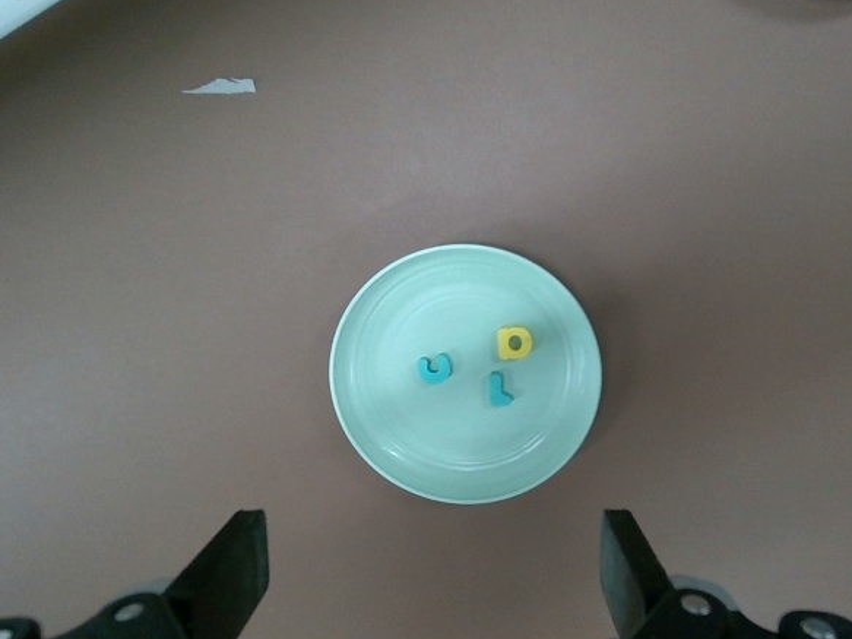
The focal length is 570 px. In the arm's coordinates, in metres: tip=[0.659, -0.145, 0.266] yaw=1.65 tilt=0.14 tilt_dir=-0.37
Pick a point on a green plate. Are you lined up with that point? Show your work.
Green plate: pixel (424, 440)
Where the gripper would land: (480, 314)
Error right in the image ~ -0.044 m
Error up in the image ~ -0.099 m
Image right, in the arm's axes = (cos(yaw), sin(yaw)) = (cos(1.65), sin(1.65)) = (-0.079, 0.997)
Image up, in the arm's axes = (-sin(yaw), cos(yaw)) = (-0.997, -0.079)
Move = error right * image right + error up * image up = -0.044 * (-0.079, 0.997) + (-0.099) * (-0.997, -0.079) = (0.102, -0.036) m
New position = tip + move = (0.659, -0.145) + (0.102, -0.036) = (0.761, -0.181) m
Length of the move = sqrt(0.102**2 + (-0.036)**2) = 0.108 m
Lined up (within 0.02 m)? 0.108 >= 0.02, so no
